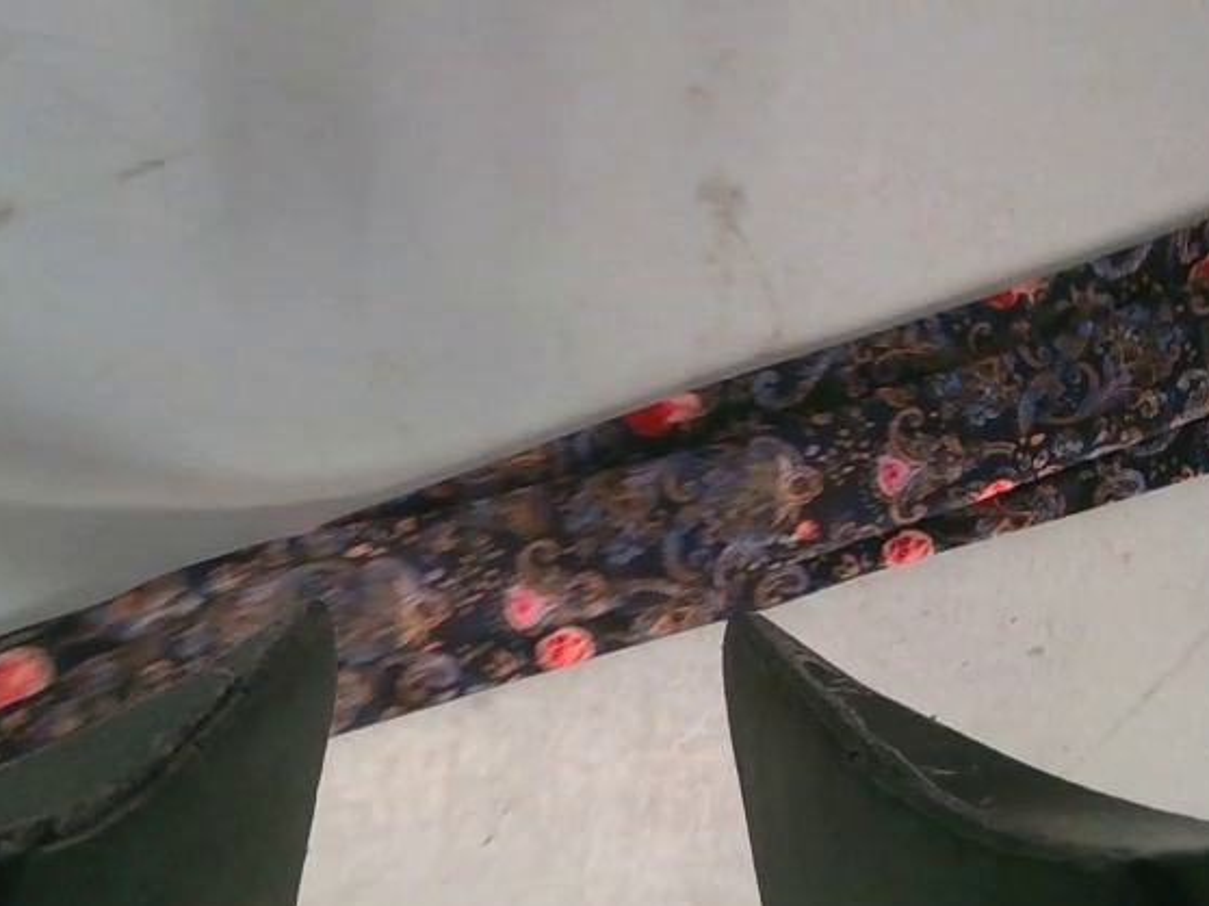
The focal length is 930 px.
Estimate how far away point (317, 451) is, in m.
0.205
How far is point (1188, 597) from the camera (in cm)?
24.3
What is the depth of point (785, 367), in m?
0.213
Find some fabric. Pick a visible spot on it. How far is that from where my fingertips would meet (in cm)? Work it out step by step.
Where the fingertips would meet: at (519, 633), depth ~ 14.9 cm
Fabric: at (1162, 363), depth ~ 21.7 cm
Forward = object depth - fingertip depth = 21.7 - 14.9 = 6.8 cm
Right of the fingertips ~ 15.0 cm
Down from the fingertips ~ -5.5 cm
Distance = sqrt(forward**2 + right**2 + down**2) = sqrt(6.8**2 + 15.0**2 + (-5.5)**2) = 17.4 cm
